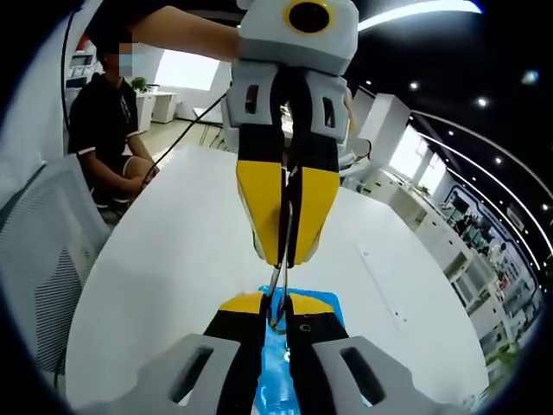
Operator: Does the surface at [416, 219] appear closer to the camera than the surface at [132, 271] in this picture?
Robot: No.
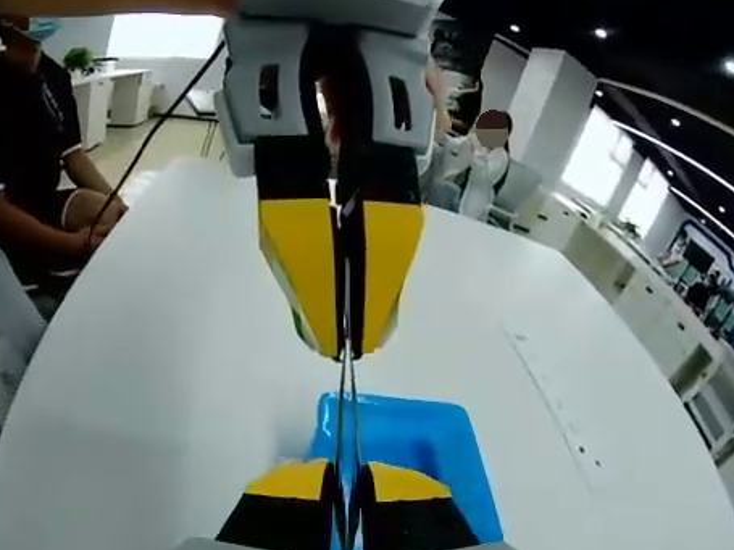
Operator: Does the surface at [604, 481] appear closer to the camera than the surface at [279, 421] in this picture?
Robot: No.
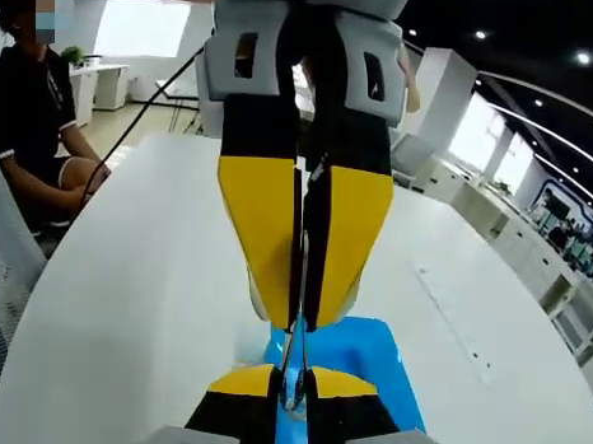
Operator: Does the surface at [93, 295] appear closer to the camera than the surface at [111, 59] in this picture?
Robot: Yes.
